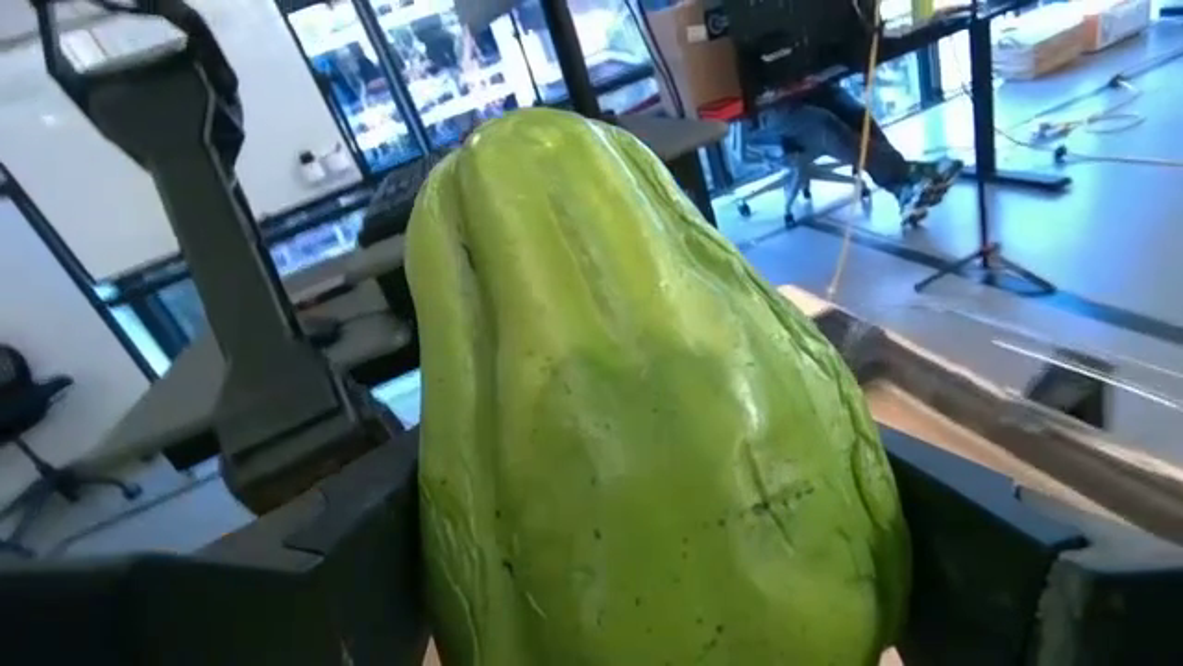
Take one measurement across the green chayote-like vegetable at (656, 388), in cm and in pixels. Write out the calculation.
Real span ≈ 5.9 cm
Edge pixels: (422, 402), (854, 377)
Apparent span = √((854 - 422)² + (402 - 377)²) = 433 px
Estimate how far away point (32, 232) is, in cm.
236.0
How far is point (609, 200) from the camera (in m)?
0.081
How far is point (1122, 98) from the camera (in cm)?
311.2
